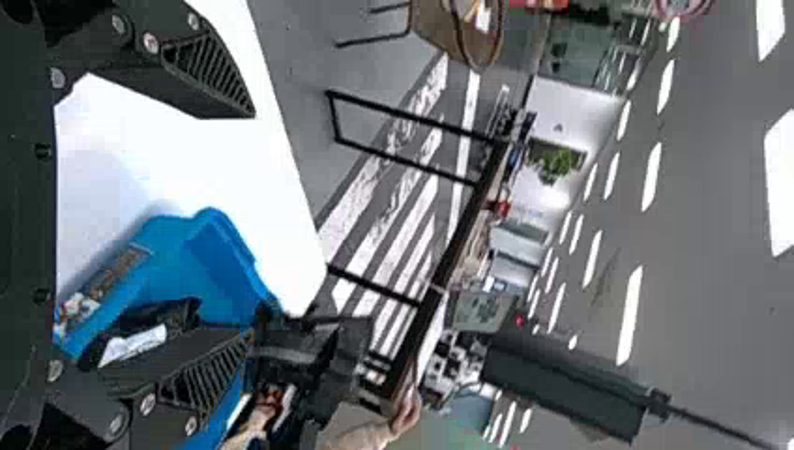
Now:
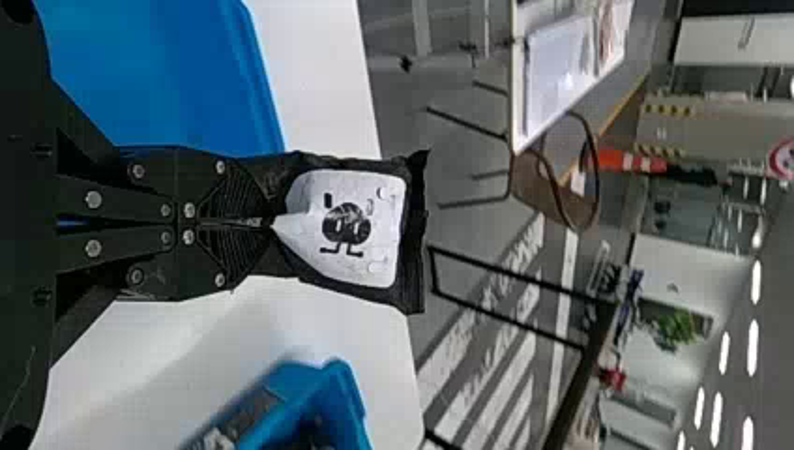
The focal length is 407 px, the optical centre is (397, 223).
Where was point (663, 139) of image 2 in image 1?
out of view
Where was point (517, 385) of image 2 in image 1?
[420, 222]
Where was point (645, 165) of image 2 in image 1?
[548, 2]
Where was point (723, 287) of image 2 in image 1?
[599, 126]
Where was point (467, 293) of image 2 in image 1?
[371, 139]
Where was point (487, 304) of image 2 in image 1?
[391, 150]
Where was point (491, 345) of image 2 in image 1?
[396, 189]
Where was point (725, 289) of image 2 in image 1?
[600, 127]
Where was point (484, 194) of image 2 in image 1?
[383, 30]
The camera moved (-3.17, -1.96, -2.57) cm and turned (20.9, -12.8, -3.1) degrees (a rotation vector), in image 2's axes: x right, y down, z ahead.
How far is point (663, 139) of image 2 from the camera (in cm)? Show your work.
In image 1: out of view, so can't triangulate
Depth ≈ 690.2 cm
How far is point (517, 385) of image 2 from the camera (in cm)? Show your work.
In image 1: (420, 222)
Lens distortion: small
With the camera's turn undone = (420, 222) rotated by (-20.9, 12.8, 3.1) degrees = (516, 385)
Disparity in x = 516 - 517 = -1 px, too small to triangulate
Depth ≈ 449.7 cm
